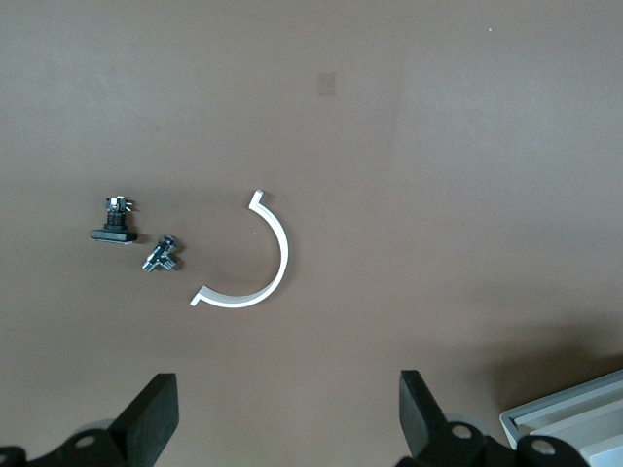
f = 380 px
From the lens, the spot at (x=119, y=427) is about 11.5cm away.
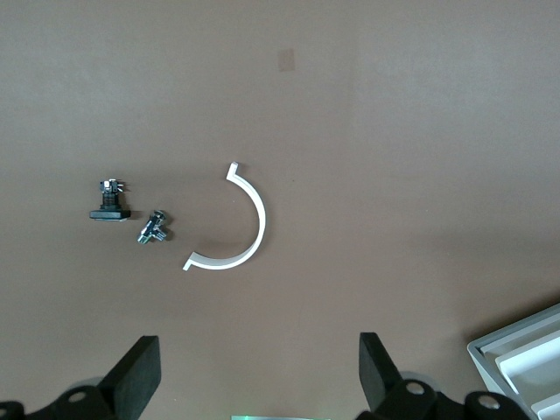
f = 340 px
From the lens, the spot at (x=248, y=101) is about 49.8cm away.
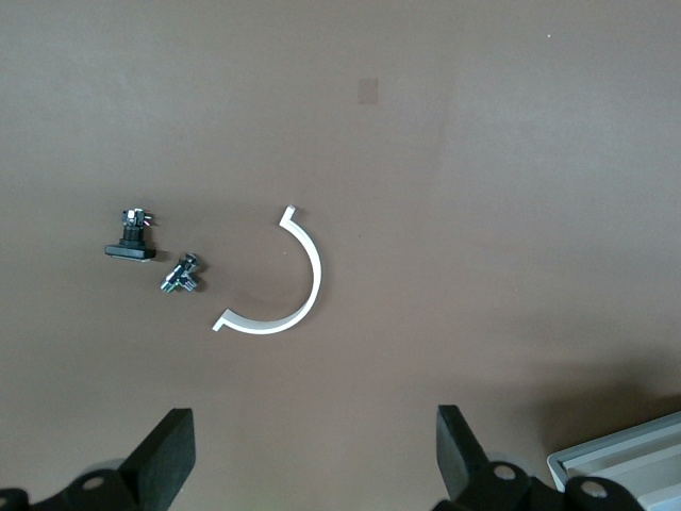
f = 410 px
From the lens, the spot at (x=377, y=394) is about 58.0cm away.
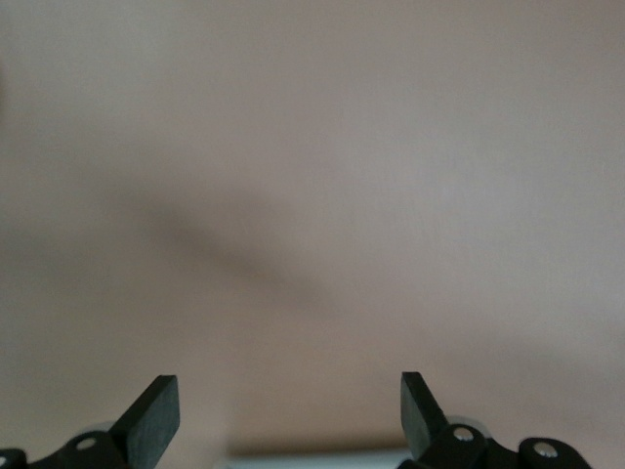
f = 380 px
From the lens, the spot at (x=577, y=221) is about 38.3cm away.
